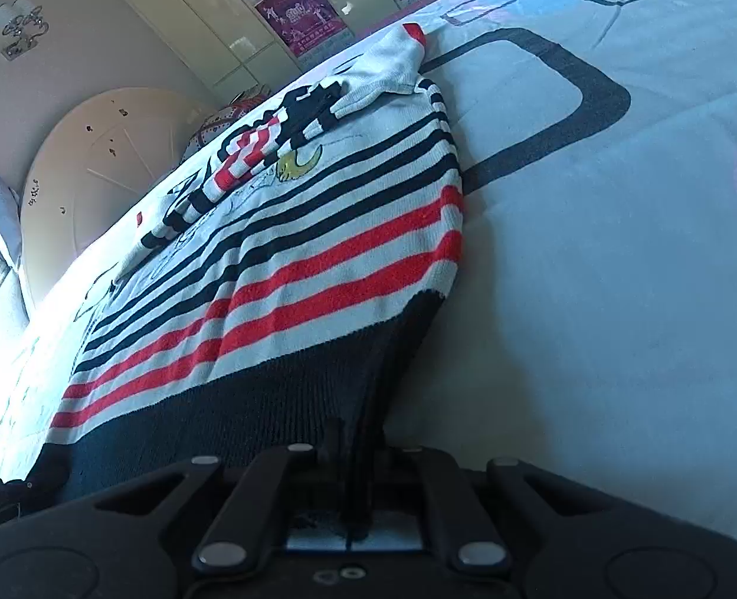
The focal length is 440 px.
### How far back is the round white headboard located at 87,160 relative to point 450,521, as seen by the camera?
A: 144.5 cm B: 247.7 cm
A

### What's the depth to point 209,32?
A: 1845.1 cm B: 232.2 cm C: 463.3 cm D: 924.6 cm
B

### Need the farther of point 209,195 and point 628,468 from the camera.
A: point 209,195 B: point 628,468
A

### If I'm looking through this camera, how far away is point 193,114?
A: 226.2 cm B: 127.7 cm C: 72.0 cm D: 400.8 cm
A

